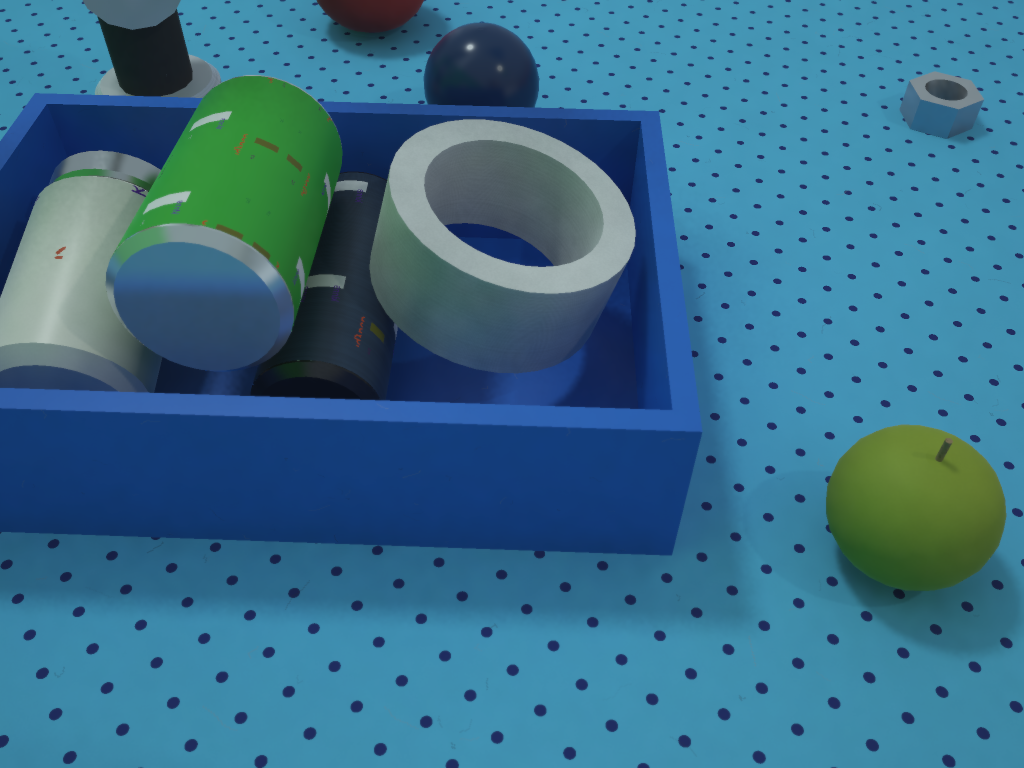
As far as I can tell, pixel 677,315 is 13.9 inches from the camera.
As the crow flies, pixel 27,246 to the can at pixel 229,228 is 4.6 inches.
The can at pixel 229,228 sits 12.7 inches from the camera.
The ball at pixel 481,69 is at a depth of 20.3 inches.
